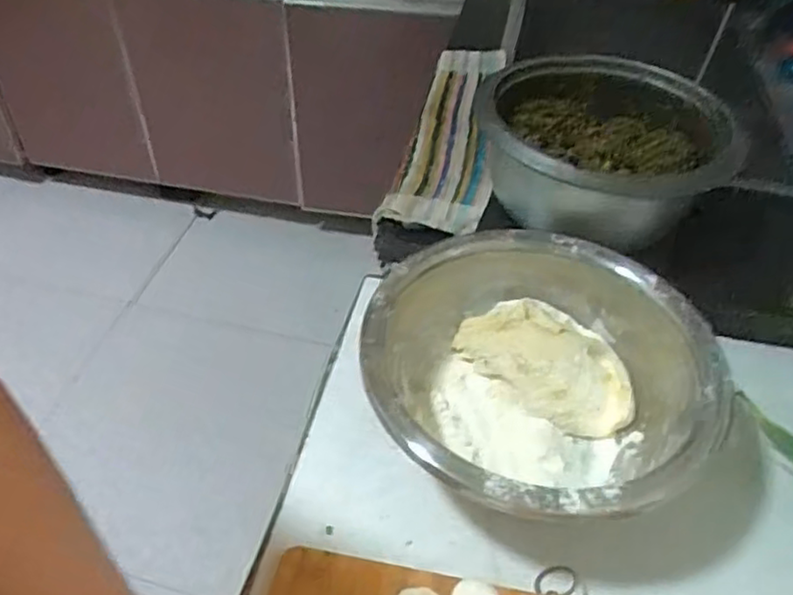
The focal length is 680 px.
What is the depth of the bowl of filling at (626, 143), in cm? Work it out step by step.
Edges: (485, 153), (747, 153)
Real span ≈ 26.7 cm
Apparent span = 747 - 485 = 262 px
Distance from the camera = focal length · real span / apparent span = 680 · 26.7 / 262 = 69.3 cm
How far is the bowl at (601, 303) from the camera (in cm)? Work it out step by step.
Edges: (360, 373), (730, 373)
Real span ≈ 30.2 cm
Apparent span = 730 - 360 = 370 px
Distance from the camera = focal length · real span / apparent span = 680 · 30.2 / 370 = 55.5 cm
